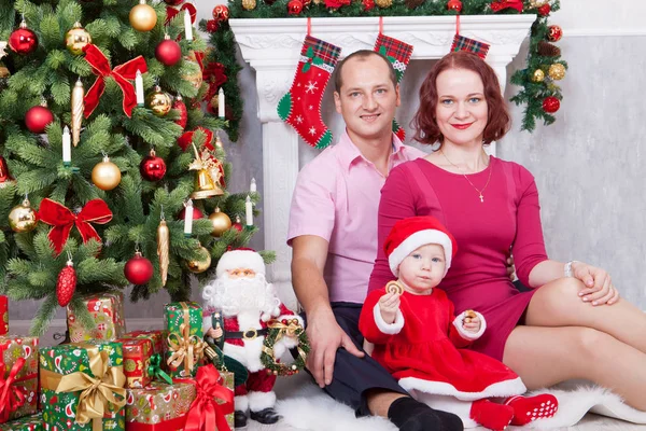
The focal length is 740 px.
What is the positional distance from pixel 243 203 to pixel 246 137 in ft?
3.01

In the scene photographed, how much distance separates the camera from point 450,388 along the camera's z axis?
5.68ft

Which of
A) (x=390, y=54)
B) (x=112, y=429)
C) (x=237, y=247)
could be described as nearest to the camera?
(x=112, y=429)

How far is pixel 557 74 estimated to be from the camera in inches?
113

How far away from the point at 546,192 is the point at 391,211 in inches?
57.5

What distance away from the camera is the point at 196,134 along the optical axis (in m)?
2.11

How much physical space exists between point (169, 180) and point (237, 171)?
102 cm

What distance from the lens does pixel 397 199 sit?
2.01 m

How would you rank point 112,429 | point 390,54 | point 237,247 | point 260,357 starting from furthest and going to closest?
1. point 390,54
2. point 237,247
3. point 260,357
4. point 112,429

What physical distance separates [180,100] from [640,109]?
2.10 meters

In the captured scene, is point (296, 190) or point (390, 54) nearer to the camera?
point (296, 190)

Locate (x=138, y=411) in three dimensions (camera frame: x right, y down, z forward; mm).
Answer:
(-400, 424, 1602)

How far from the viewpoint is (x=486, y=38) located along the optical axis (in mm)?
2920

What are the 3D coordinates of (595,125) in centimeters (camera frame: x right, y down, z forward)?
(119, -39, 321)

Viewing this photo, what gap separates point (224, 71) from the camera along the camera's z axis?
2.90m

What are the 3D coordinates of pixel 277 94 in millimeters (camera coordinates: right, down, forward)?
(-181, -478, 2916)

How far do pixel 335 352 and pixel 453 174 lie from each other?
60 cm

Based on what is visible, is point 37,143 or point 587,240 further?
point 587,240

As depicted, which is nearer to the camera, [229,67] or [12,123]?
[12,123]

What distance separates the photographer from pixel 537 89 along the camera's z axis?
117 inches

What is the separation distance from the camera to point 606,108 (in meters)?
3.20

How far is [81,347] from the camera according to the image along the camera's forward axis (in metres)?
1.56

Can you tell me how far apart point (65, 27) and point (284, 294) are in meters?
1.39
